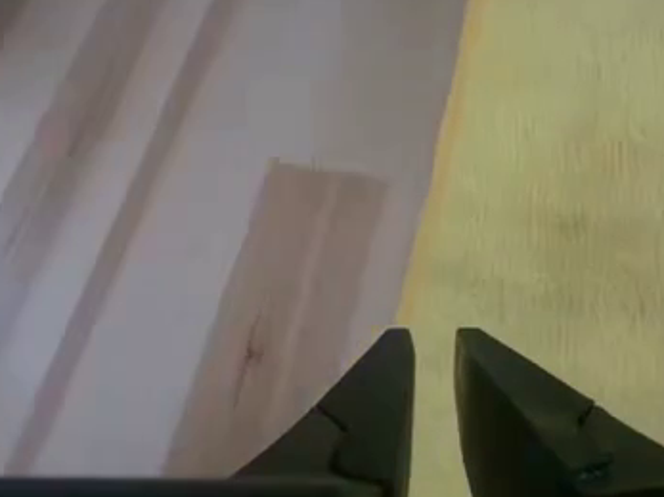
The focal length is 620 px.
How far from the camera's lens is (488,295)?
0.539ft

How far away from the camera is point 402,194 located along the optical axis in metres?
0.181

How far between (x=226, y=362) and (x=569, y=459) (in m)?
0.124

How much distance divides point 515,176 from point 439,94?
37 millimetres

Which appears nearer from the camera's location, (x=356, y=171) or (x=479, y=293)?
(x=479, y=293)

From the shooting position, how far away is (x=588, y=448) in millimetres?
63

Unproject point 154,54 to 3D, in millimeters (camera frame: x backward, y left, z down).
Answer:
(-222, 62, -68)

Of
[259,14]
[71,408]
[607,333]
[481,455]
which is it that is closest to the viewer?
[481,455]

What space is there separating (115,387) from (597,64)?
0.171m

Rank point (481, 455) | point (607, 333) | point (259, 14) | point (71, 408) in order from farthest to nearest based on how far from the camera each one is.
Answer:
point (259, 14) > point (71, 408) > point (607, 333) > point (481, 455)

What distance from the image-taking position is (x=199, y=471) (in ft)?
0.533

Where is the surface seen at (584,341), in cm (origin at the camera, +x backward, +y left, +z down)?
(-15.5, -6.5, 2.4)

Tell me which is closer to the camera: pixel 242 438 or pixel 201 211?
pixel 242 438

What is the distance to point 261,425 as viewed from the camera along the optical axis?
164 millimetres

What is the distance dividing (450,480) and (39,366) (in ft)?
0.393

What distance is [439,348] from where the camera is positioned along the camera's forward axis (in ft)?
0.531

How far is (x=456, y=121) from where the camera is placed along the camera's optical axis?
18.7 cm

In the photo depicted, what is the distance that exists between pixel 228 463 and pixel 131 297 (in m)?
0.058

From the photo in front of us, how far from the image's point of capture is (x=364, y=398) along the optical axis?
7.6 centimetres

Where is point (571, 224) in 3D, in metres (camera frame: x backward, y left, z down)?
(-0.167, -0.066, -0.007)

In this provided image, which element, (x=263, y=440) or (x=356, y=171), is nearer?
(x=263, y=440)

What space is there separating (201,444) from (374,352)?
90mm

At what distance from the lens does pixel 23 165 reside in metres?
0.214
